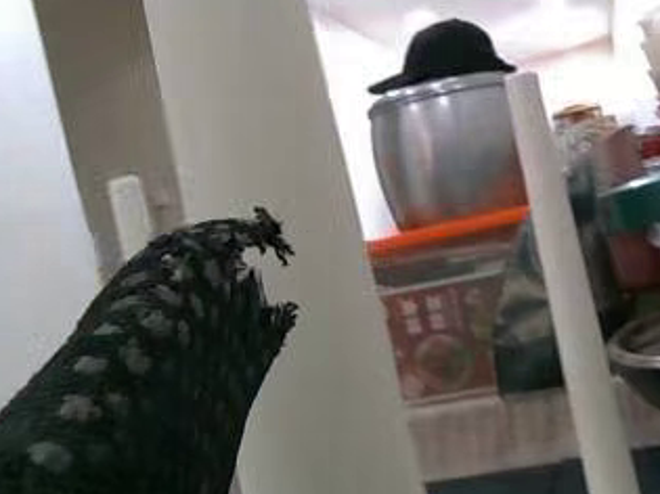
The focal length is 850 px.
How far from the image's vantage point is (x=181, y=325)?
8.0 centimetres

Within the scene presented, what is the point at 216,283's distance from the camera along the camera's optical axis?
8.7 centimetres

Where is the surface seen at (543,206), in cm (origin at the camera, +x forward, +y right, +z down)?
(59.4, 15.3, -2.9)

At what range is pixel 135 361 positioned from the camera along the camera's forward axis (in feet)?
0.243

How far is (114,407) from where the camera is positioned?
2.77 inches

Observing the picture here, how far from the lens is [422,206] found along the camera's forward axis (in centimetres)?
140.5

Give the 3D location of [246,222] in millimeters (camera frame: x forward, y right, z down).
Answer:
(100, -9, -3)

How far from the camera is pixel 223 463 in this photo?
8.2cm

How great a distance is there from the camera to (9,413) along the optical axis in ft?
0.229

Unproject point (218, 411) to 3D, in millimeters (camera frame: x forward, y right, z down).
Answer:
(82, -10, 15)

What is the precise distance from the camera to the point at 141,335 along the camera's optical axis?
0.249ft

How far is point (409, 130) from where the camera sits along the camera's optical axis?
1.398 metres
